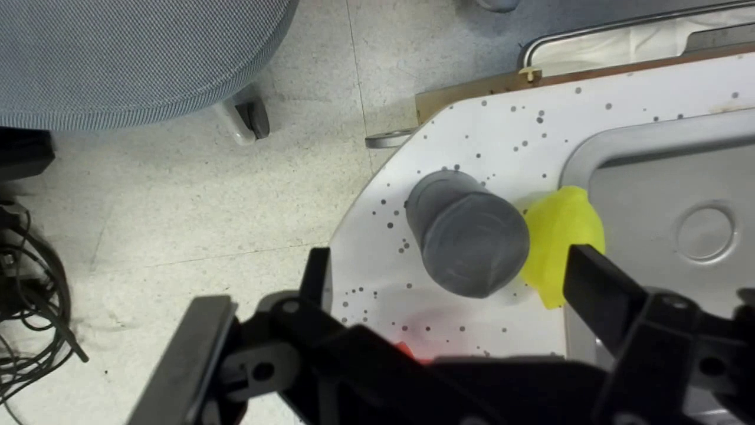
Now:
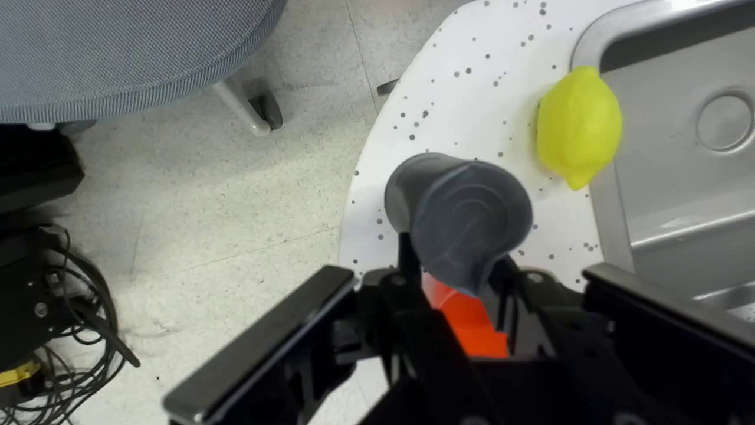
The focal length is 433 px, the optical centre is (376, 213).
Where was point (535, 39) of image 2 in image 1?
[528, 145]
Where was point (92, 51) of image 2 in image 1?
[68, 63]
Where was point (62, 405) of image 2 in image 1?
[1, 388]
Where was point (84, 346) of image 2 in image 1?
[32, 331]
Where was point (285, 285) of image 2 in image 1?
[251, 295]
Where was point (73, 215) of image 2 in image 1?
[38, 196]
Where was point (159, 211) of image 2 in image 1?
[129, 204]
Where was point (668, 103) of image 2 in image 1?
[653, 208]
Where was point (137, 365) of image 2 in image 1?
[84, 357]
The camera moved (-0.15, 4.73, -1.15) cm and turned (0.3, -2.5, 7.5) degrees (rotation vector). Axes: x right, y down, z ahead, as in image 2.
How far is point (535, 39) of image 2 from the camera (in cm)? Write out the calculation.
Same point in image 1: (528, 145)
Lens distortion: small
Corrected for the turn = (528, 145) rotated by (-0.3, 2.5, -7.5) degrees = (539, 125)
Parallax in y = 125 - 39 = 86 px
Pixels from centre = 125 - 213 = -88 px
Depth = (focal length * move down - pixels from centre * move ahead) / parallax = (433 * 4.73 - (-88) * (-1.15)) / 86 = (2048.09 - 101.2) / 86 = 1946.89 / 86 = 22.6 cm
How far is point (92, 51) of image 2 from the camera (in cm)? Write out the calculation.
Same point in image 1: (68, 63)
Lens distortion: small
Corrected for the turn = (68, 63) rotated by (-0.3, 2.5, -7.5) degrees = (80, 109)
Parallax in y = 109 - 51 = 58 px
Pixels from centre = 109 - 213 = -104 px
Depth = (focal length * move down - pixels from centre * move ahead) / parallax = (433 * 4.73 - (-104) * (-1.15)) / 58 = (2048.09 - 119.6) / 58 = 1928.49 / 58 = 33.2 cm
